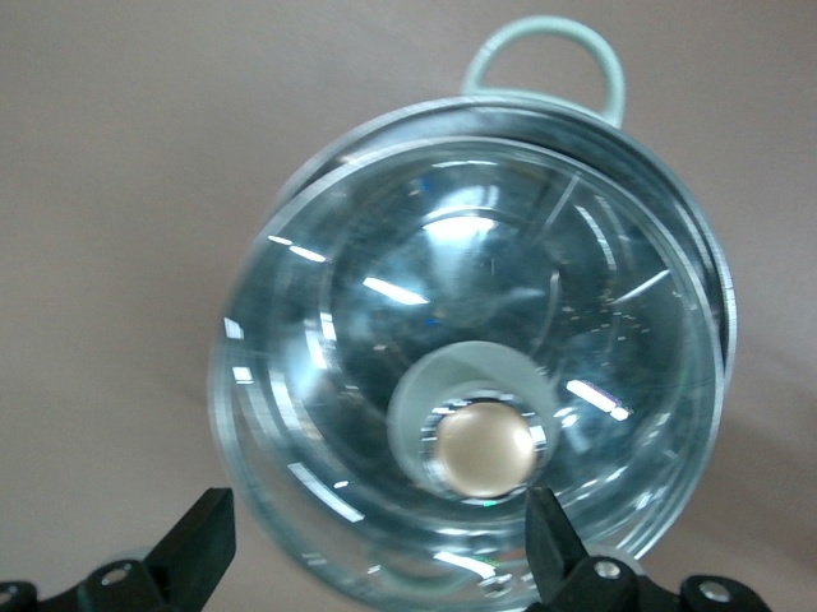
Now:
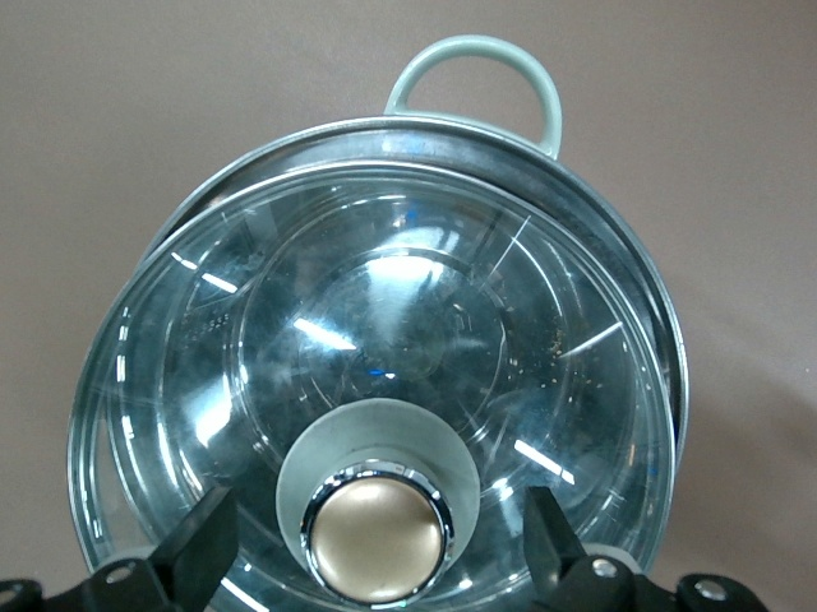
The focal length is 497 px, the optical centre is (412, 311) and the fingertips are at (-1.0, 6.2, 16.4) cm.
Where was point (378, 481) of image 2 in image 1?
[483, 405]
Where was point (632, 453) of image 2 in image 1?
[680, 389]
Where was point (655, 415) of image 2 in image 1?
[703, 354]
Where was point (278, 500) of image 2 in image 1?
[399, 427]
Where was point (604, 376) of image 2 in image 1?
[652, 320]
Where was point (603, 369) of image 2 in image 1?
[651, 313]
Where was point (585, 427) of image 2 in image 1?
[635, 366]
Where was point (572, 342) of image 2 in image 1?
[622, 289]
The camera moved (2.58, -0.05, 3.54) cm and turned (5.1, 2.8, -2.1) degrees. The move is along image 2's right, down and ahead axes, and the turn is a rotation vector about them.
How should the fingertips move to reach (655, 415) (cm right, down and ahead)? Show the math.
Same point in image 1: (703, 354)
Lens distortion: small, but the parallax is too slight for a reliable depth
Depth by eye ≈ 16.1 cm
Right of the camera = (x - centre x) · depth / focal length = (655 - 412) · 16.1 / 497 = 7.9 cm
Down from the camera = (y - centre y) · depth / focal length = (415 - 311) · 16.1 / 497 = 3.4 cm
Offset = (right, down, depth) - fingertips = (7.9, 3.4, 16.1) - (-1.0, 6.2, 16.4) = (8.9, -2.8, -0.3) cm
Between the fingers? no
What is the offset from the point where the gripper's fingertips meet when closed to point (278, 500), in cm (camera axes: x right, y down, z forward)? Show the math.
Same point in image 1: (399, 427)
Lens distortion: small
Without the rotation = (399, 427) rotated by (-5.1, -2.8, 2.1) degrees = (369, 474)
Parallax in x = 369 - 278 = 91 px
Pixels from centre = 369 - 412 = -43 px
Depth = (focal length · move right - pixels from centre · move ahead) / parallax = (497 · 2.58 - (-43) · 3.54) / 91 = (1282.26 - (-152.22)) / 91 = 1434.48 / 91 = 15.8 cm
Right of the camera = (x - centre x) · depth / focal length = (278 - 412) · 15.8 / 497 = -4.3 cm
Down from the camera = (y - centre y) · depth / focal length = (500 - 311) · 15.8 / 497 = 6.0 cm
Offset = (right, down, depth) - fingertips = (-4.3, 6.0, 15.8) - (-1.0, 6.2, 16.4) = (-3.3, -0.2, -0.6) cm
Between the fingers? maybe
